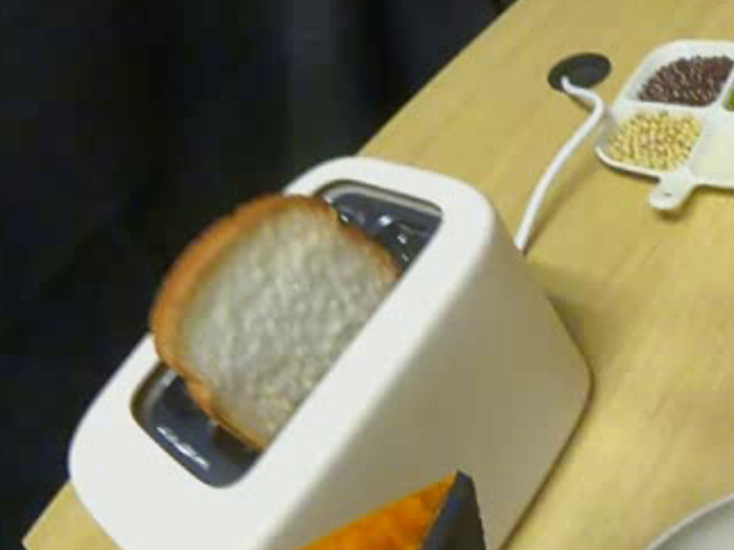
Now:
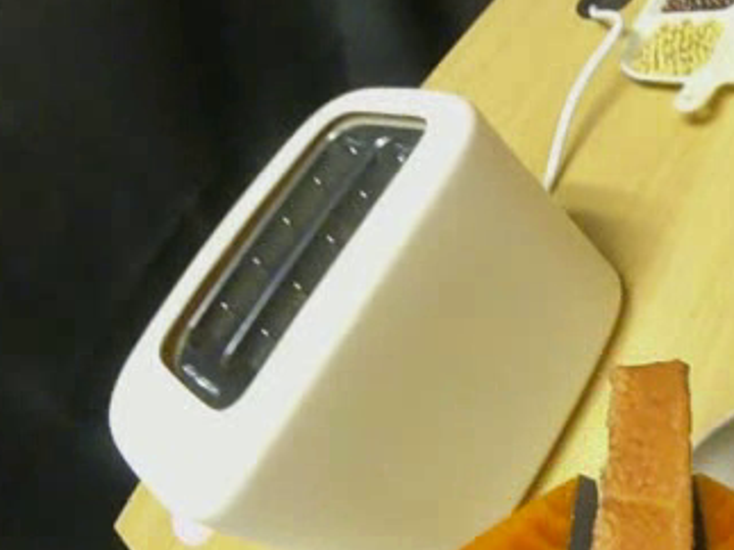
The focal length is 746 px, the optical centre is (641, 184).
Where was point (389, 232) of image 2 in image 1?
[404, 322]
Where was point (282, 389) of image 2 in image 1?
[285, 478]
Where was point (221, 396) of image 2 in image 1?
[213, 472]
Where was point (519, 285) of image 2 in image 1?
[512, 380]
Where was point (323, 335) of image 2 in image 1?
[342, 430]
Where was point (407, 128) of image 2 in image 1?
[416, 211]
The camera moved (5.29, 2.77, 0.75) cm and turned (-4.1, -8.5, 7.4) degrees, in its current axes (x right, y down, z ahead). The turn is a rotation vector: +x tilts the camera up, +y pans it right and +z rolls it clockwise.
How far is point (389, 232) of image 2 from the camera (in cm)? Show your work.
In image 1: (404, 322)
Lens distortion: too large to triangulate
Depth ≈ 24.6 cm
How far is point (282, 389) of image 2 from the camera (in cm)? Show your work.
In image 1: (285, 478)
Lens distortion: too large to triangulate
Depth ≈ 21.5 cm
